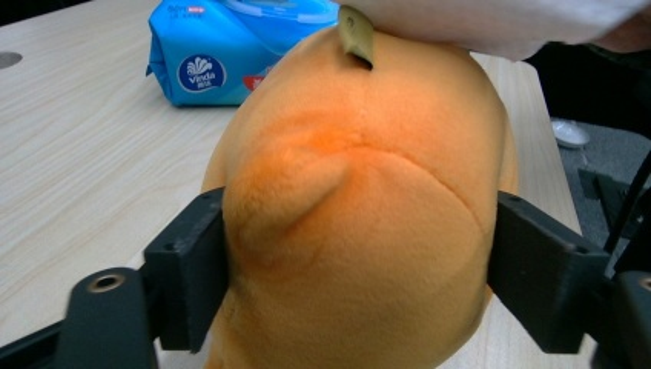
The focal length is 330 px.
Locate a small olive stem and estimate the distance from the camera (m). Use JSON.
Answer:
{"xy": [355, 36], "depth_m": 0.073}

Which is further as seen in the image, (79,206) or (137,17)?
(137,17)

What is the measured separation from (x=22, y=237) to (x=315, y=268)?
191mm

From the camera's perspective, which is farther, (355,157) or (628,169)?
(628,169)

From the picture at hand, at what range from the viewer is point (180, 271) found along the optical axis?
6.2cm

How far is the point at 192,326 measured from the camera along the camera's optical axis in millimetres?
65

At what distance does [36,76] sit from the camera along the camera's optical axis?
30.2 centimetres

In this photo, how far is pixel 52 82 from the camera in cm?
29.5

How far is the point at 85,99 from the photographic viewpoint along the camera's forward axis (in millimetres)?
276

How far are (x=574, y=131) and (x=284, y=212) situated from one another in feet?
5.349

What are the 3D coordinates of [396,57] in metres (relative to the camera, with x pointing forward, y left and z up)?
(0.075, -0.016, 0.028)

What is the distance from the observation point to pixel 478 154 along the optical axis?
0.072 m

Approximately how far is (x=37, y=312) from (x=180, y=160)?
0.364 ft

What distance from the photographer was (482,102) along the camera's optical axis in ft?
0.257

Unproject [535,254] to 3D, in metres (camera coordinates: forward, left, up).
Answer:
(0.072, -0.046, -0.015)

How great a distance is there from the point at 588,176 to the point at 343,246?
4.858 feet

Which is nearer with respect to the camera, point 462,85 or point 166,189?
point 462,85

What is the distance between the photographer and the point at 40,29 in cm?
38.6
